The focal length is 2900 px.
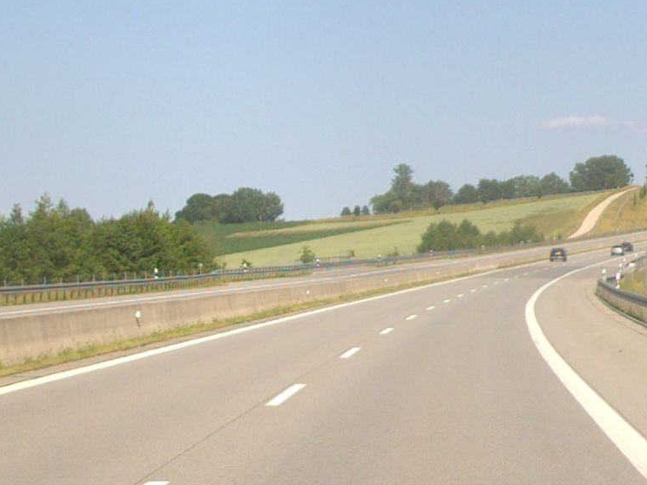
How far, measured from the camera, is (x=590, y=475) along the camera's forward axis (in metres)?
21.4

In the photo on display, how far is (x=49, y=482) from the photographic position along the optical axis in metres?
20.5

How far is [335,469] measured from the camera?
21.9 meters

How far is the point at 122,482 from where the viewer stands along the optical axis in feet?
67.6

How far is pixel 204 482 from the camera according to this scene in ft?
67.7
